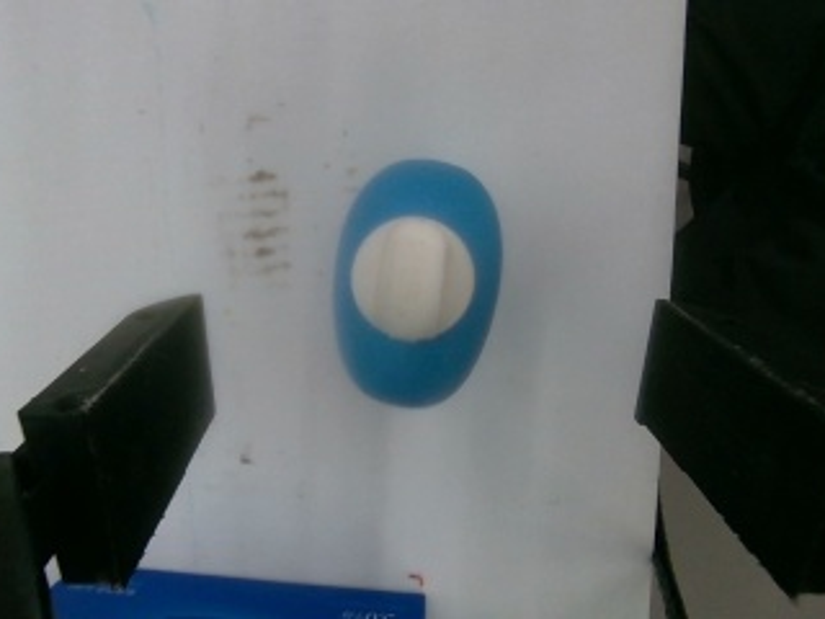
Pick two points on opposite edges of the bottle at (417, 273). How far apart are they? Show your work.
True span ≈ 7.7 cm
Opposite edges: (405, 403), (429, 162)
Span in pixels = √((429 − 405)² + (403 − 162)²) = 242 px
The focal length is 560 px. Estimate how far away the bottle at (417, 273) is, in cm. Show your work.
Distance = focal length × true span ÷ span in pixels = 560 × 7.7 ÷ 242 = 17.8 cm
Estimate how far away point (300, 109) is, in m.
0.331
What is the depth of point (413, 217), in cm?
14.6
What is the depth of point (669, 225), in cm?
31.6
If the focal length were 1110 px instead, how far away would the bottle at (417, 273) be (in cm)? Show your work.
Distance = focal length × true span ÷ span in pixels = 1110 × 7.7 ÷ 242 = 35.3 cm
